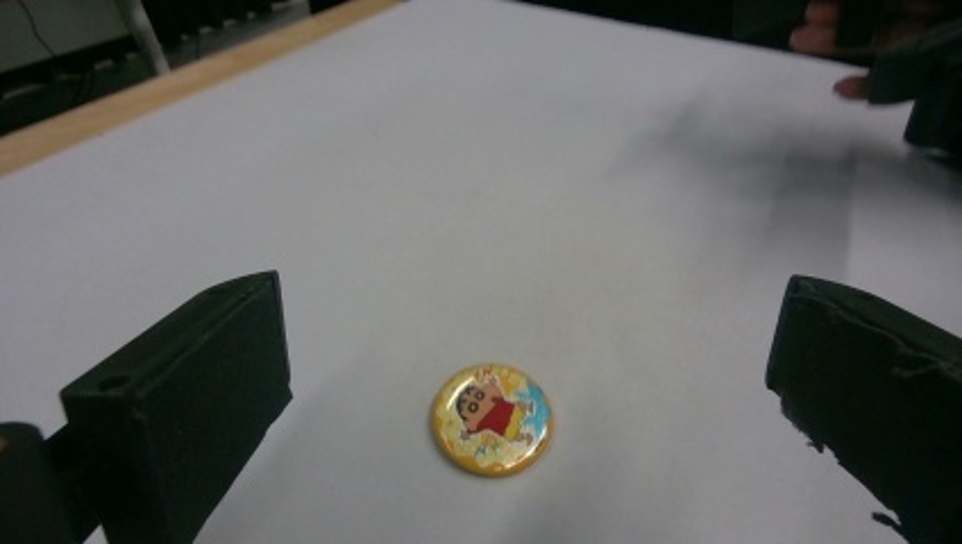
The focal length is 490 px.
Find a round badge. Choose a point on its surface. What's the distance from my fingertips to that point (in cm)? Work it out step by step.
Where the fingertips would meet: at (525, 281), depth ≈ 11.2 cm
Round badge: at (493, 411), depth ≈ 18.0 cm
Forward = object depth - fingertip depth = 18.0 - 11.2 = 6.8 cm
Right of the fingertips ≈ -0.5 cm
Down from the fingertips ≈ 4.9 cm
Distance = √(forward² + right² + down²) = √(6.8² + (-0.5)² + 4.9²) = 8.4 cm
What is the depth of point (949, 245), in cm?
26.0
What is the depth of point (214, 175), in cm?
29.5
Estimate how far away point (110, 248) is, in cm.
24.8
